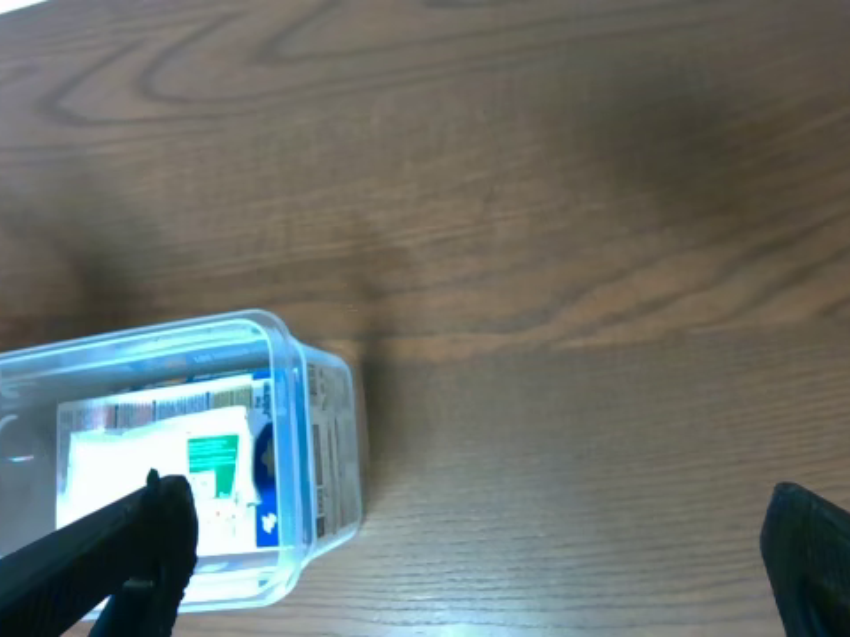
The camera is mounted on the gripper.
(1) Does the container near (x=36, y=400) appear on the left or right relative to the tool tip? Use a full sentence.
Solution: In this image, the container near (x=36, y=400) sits on the gripper's left.
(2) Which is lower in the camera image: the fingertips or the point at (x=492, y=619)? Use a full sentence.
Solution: The point at (x=492, y=619) is lower in the camera image.
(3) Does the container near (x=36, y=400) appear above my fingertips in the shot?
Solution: Yes.
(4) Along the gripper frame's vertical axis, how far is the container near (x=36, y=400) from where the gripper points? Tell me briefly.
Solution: Move the gripper 4.9 inches down.
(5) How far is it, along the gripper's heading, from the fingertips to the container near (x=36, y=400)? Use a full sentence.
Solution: Ignoring sideways offset, the container near (x=36, y=400) is ahead of the fingertips along the approach axis by 8.9 inches.
